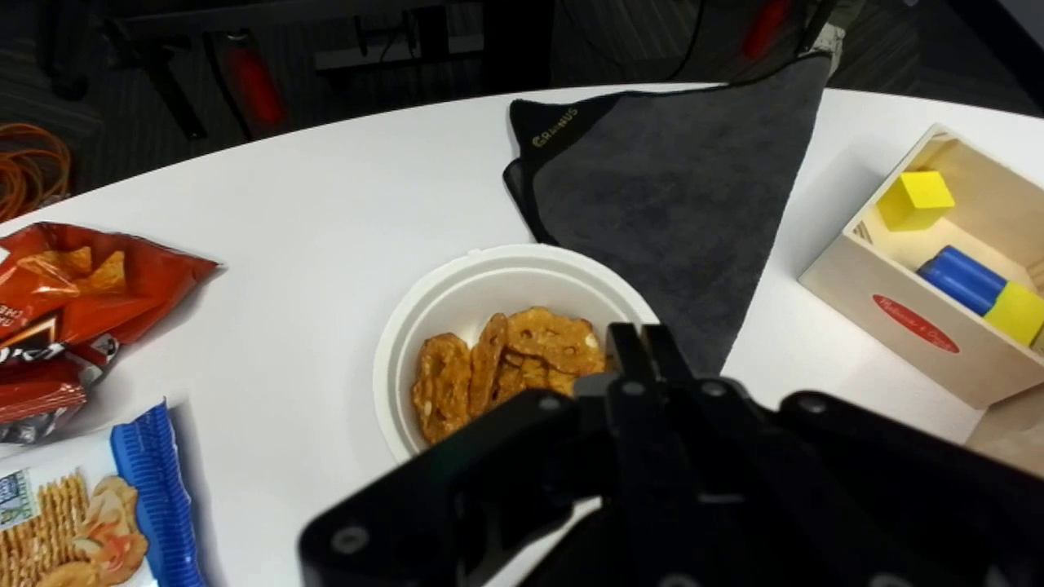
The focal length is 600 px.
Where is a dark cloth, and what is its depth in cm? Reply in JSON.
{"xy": [668, 178], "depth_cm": 43.3}
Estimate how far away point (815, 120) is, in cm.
46.4
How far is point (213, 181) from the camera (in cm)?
42.3
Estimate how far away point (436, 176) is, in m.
0.44
